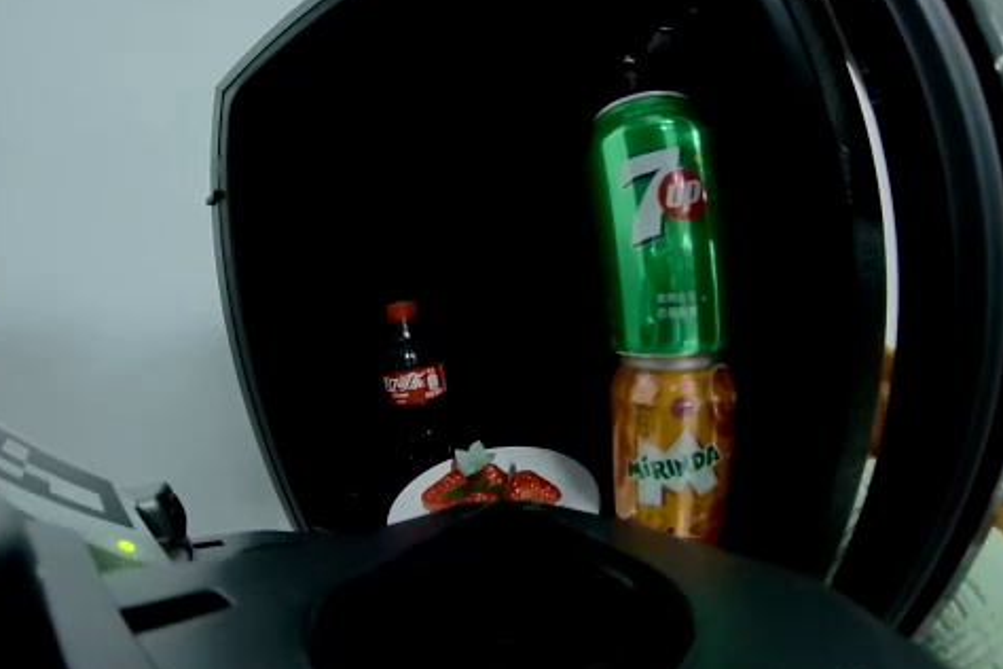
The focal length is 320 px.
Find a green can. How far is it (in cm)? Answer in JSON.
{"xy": [648, 159], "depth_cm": 9.8}
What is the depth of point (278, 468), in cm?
18.8
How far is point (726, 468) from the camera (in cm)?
11.5
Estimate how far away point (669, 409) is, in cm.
11.5
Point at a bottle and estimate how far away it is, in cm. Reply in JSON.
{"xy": [413, 375], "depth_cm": 25.3}
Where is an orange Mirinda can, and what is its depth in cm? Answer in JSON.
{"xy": [671, 405], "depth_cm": 11.4}
